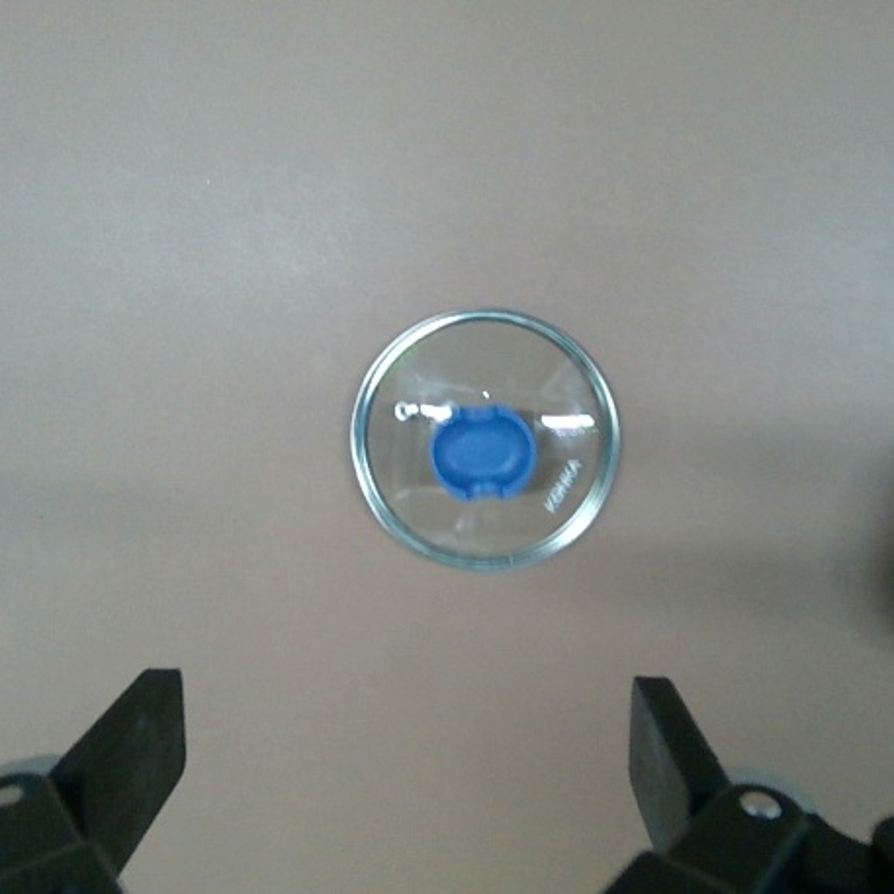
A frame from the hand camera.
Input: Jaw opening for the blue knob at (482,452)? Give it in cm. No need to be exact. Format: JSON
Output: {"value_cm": 6}
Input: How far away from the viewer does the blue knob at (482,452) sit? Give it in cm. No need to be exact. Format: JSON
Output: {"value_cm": 45}
